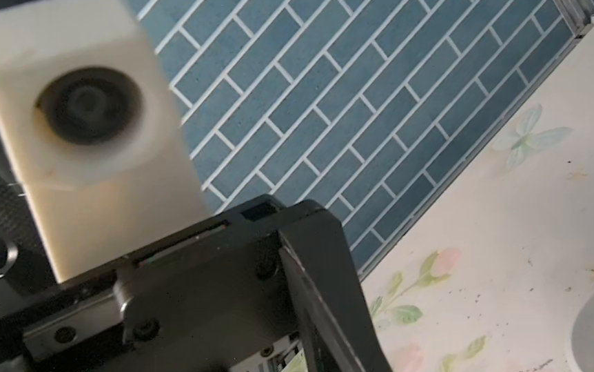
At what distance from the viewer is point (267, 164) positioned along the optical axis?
2.343 ft

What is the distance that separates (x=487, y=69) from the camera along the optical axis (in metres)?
0.76

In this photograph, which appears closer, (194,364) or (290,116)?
(194,364)

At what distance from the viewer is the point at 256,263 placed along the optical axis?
144 millimetres

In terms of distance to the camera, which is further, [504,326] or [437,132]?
[437,132]

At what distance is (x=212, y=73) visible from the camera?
66.6 centimetres

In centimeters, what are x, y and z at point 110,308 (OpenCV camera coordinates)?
(-5.2, 3.2, 12.9)

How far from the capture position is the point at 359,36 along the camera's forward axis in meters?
0.70

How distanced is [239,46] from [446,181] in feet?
1.27

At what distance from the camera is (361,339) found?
0.13 metres

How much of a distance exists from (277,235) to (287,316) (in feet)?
0.09

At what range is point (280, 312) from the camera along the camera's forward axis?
0.501 ft

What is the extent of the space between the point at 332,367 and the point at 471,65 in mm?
705

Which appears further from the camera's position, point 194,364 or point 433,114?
point 433,114

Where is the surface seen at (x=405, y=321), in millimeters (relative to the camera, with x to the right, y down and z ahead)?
(137, 159, 572)

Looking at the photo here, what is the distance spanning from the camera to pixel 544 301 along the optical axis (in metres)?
0.45

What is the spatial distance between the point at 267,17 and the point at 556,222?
0.44 meters

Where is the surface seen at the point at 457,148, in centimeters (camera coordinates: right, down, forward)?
(27.1, -5.6, 78.1)

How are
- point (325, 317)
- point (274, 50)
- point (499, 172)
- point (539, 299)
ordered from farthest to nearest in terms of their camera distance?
point (274, 50) → point (499, 172) → point (539, 299) → point (325, 317)

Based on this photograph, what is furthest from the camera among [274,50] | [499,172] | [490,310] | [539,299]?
[274,50]

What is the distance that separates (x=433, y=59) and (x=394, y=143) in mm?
134

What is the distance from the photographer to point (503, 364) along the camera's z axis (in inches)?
16.98

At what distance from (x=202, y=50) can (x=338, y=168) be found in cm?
26.1
